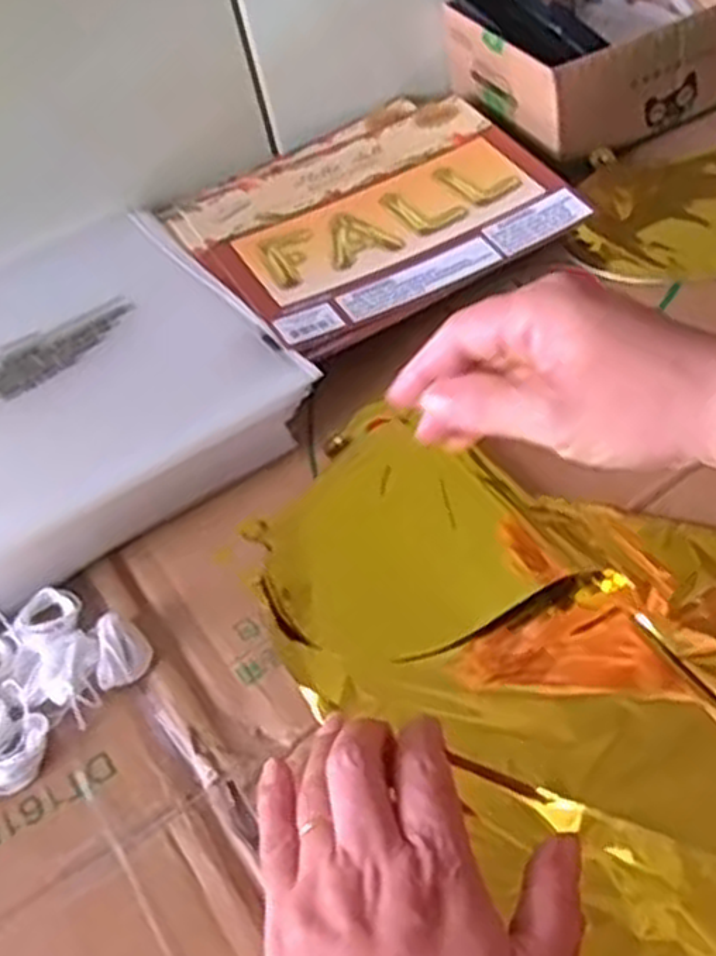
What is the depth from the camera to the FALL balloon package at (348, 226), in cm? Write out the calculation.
Opposite edges: (159, 218), (590, 207)
Real size across the line of sight: about 25.1 cm
Size in pixels = sqrt((590 - 159)^2 + (218 - 207)^2) = 431 px
Focal length: about 1020 px
Distance = focal length * real size / size in pixels = 1020 * 25.1 / 431 = 59.4 cm
